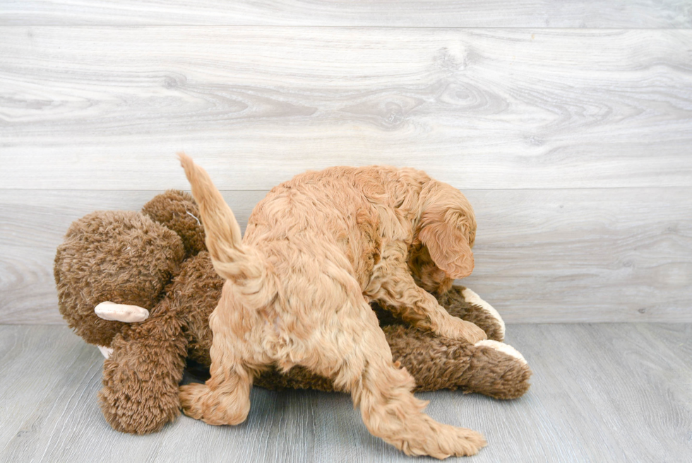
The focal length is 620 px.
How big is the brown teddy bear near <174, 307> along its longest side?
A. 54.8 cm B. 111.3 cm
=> A
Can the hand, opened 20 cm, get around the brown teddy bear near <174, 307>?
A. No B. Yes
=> A
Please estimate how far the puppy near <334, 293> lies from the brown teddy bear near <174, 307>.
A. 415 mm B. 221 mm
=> B
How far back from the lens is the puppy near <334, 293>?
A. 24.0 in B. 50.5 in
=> A
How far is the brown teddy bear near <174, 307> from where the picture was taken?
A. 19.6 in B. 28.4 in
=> B
